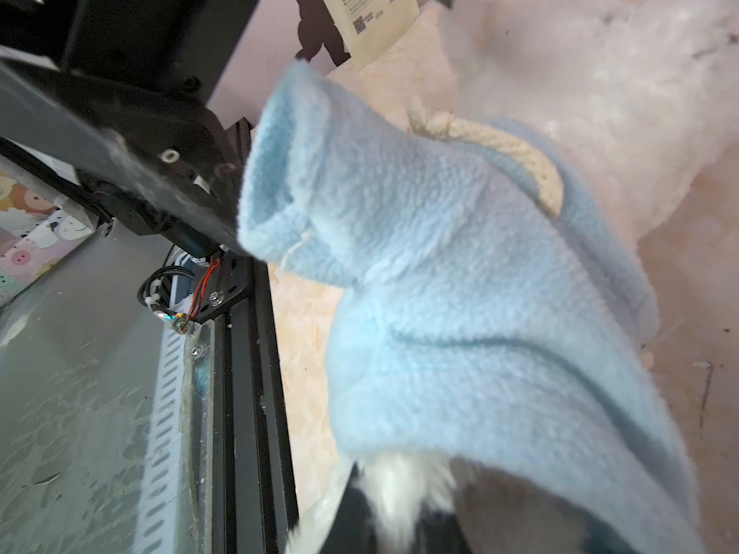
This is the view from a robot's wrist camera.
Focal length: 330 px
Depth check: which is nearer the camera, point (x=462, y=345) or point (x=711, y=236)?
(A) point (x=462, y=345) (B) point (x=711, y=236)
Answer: (A)
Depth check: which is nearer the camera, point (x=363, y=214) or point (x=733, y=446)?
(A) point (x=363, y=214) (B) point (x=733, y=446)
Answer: (A)
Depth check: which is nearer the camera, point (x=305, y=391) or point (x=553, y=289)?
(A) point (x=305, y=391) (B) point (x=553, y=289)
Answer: (B)
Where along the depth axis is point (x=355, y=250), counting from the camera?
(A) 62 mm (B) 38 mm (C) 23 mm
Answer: (A)
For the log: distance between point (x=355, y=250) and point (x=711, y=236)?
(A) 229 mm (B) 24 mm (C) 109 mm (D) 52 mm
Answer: (A)
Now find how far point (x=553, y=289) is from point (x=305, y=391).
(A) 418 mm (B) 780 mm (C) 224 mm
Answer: (C)
